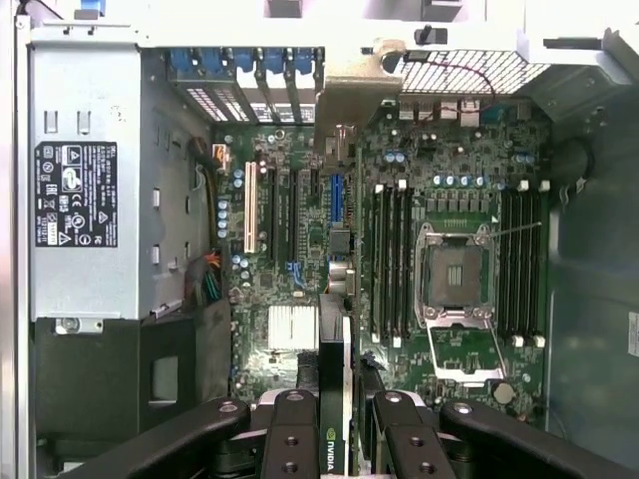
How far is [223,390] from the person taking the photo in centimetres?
34.9

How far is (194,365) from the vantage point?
0.886 feet

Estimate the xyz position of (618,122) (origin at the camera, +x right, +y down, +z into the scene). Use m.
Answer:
(0.220, -0.089, 0.285)

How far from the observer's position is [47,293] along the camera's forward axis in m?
0.238

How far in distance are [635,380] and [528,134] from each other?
9.00 inches

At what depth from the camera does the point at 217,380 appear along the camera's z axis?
0.324m

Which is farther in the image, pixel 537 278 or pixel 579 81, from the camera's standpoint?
pixel 537 278

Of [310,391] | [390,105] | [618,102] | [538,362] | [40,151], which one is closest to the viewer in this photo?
[310,391]

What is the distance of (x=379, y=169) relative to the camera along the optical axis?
37.9cm

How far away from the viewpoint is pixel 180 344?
26.0 centimetres

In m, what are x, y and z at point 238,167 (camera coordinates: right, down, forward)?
(-0.078, -0.075, 0.381)

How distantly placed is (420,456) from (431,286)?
31.5 centimetres

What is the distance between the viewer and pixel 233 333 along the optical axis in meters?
0.384

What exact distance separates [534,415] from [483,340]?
0.090 m

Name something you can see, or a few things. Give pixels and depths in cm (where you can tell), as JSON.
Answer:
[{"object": "black sticker", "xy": [77, 195], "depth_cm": 23.6}, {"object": "graphics card", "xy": [335, 399]}, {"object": "power supply", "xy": [130, 249], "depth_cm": 23.7}, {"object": "gpu", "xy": [335, 350], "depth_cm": 12.7}, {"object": "motherboard", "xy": [300, 231], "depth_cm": 38.1}]

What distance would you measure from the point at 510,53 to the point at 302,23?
144 millimetres

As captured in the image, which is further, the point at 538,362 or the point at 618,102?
the point at 538,362

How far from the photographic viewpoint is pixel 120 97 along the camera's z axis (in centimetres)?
23.5
